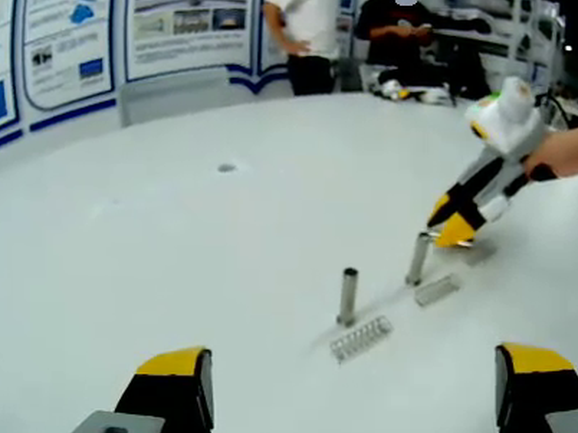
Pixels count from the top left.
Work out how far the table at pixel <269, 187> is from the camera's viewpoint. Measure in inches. The table at pixel <269, 187> sits about 18.9 in away.
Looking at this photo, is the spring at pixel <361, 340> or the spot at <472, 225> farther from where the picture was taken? The spot at <472, 225> is the farther one.
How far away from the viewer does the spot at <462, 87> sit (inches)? 75.6 in or so.
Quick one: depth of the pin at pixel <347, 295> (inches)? Approximately 9.0 in.
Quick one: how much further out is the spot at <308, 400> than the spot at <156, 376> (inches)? Just about 4.2 in.
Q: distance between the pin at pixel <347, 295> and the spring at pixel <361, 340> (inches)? Close to 1.7 in.
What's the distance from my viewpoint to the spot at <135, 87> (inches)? 35.4 in or so.
